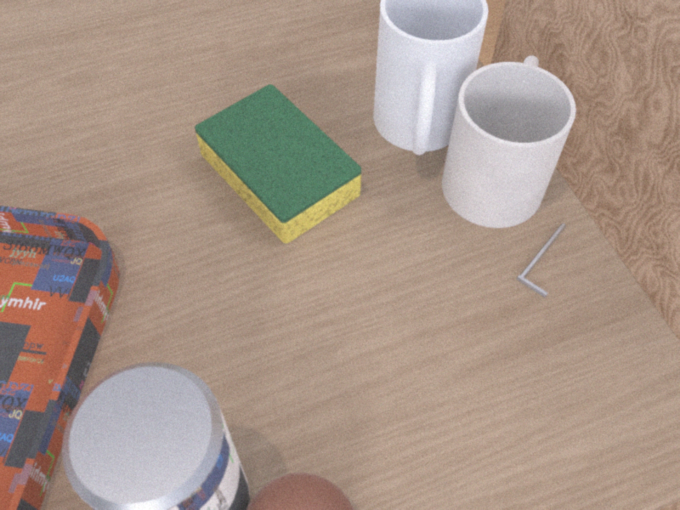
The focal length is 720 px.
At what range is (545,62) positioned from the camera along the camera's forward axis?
0.859 m

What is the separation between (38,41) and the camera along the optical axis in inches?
23.63

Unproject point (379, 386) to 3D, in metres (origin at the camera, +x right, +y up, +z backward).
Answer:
(0.024, -0.080, -0.437)

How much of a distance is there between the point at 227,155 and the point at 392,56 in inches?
5.10

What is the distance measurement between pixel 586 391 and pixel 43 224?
1.191ft

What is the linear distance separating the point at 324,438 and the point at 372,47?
13.13 inches

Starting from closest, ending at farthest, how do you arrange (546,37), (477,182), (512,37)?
(477,182)
(546,37)
(512,37)

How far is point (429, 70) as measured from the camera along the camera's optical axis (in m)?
0.457

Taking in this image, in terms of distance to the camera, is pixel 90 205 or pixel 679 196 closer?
pixel 90 205

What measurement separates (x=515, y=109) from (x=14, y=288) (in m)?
0.356

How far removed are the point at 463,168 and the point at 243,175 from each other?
0.481ft

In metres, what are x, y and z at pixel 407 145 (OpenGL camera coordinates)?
(0.050, 0.081, -0.535)

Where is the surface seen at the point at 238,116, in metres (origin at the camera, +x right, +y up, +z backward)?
(-0.072, 0.098, -0.514)

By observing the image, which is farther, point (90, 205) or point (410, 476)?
point (90, 205)

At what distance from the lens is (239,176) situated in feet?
1.599

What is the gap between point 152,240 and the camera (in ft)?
1.619

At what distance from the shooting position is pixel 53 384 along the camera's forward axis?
1.423 feet

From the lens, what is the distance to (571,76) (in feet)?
2.681

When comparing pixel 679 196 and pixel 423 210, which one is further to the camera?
pixel 679 196

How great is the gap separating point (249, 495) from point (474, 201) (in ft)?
0.774

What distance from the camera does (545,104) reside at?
0.478 m

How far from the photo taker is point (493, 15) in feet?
6.368

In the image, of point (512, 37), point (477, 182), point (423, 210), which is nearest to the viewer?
point (477, 182)
